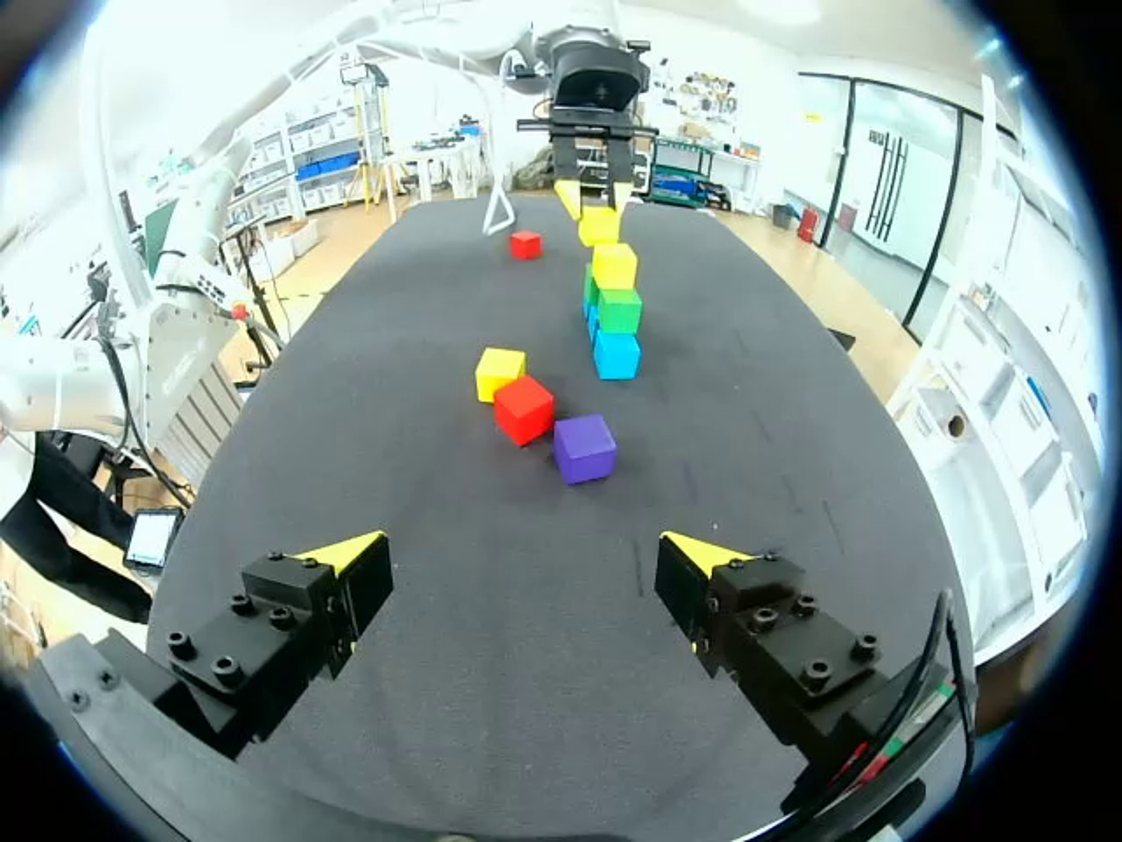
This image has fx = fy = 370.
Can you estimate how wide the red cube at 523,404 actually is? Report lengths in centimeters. roughly 4.0 cm
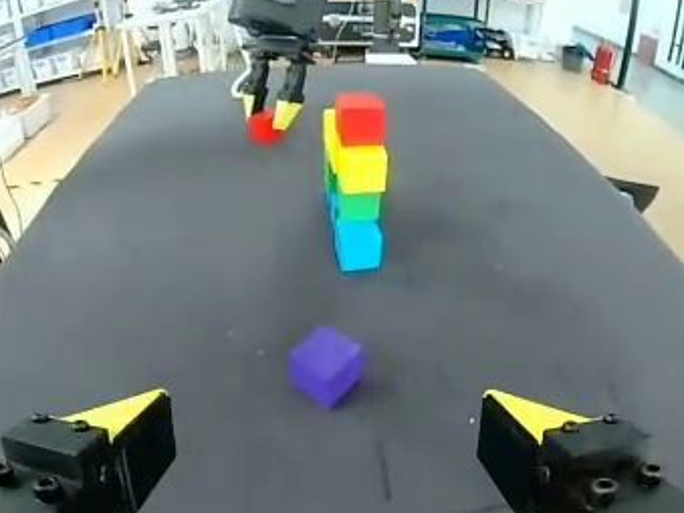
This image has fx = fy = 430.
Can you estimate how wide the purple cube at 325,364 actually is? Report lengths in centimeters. roughly 3.9 cm
